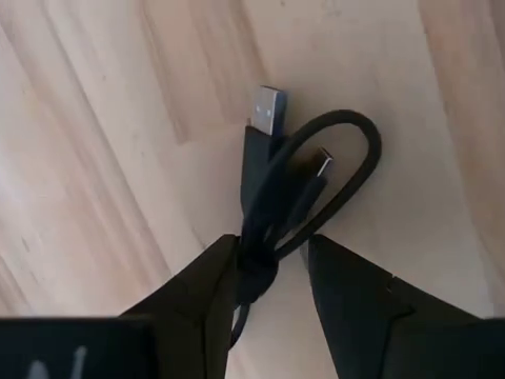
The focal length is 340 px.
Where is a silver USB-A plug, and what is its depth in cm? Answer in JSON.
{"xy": [269, 105], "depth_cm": 9.9}
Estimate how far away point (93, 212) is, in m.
0.151
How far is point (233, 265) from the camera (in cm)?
8.9
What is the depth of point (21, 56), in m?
0.135
